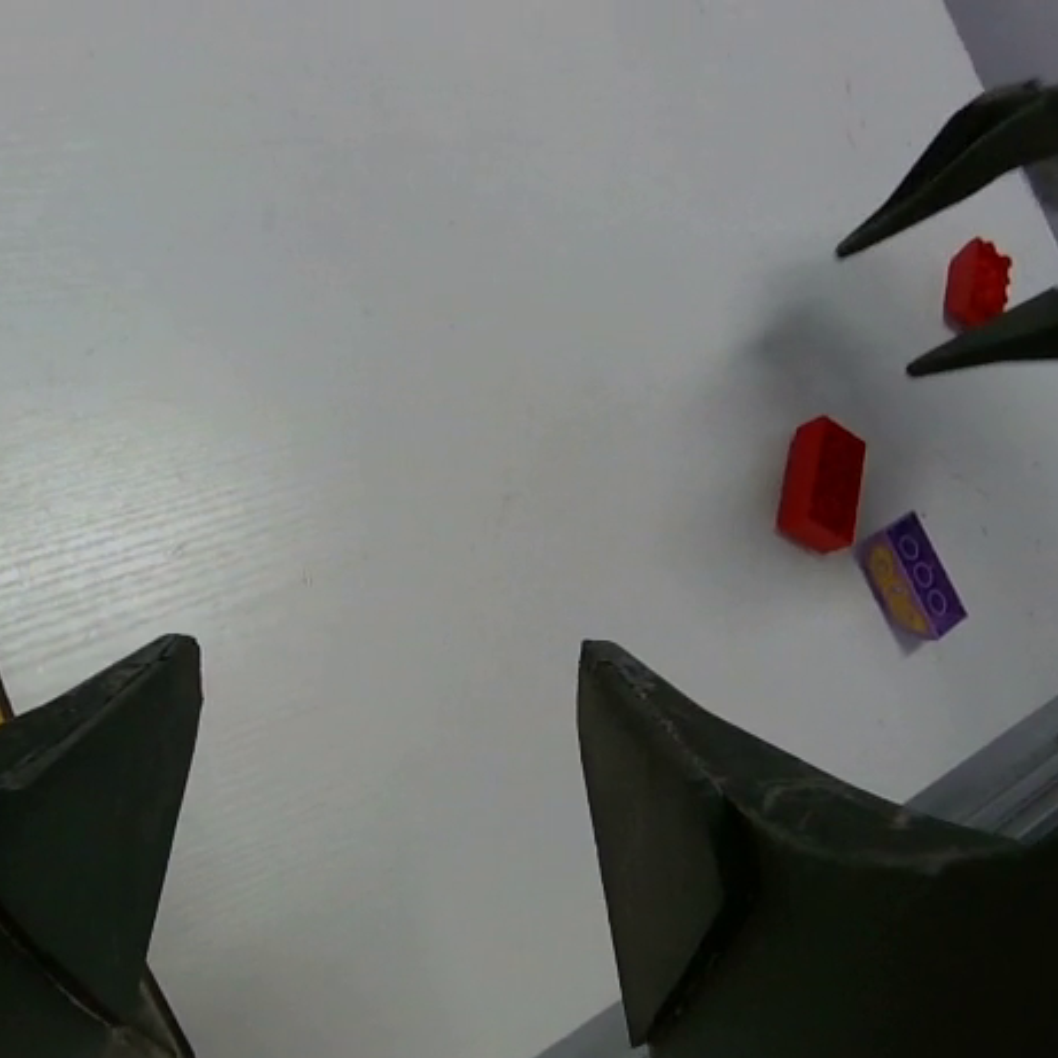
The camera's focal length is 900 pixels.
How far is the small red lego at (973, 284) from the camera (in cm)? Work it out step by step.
Physical size ≈ 3.6 cm
Opposite edges: (946, 281), (1005, 288)
Apparent size = √((1005 - 946)² + (288 - 281)²) = 59 px
Depth = focal length × physical size / apparent size = 900 × 3.6 / 59 = 54.9 cm
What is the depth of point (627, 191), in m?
0.478
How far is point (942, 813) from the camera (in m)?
0.465
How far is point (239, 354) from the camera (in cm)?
36.1
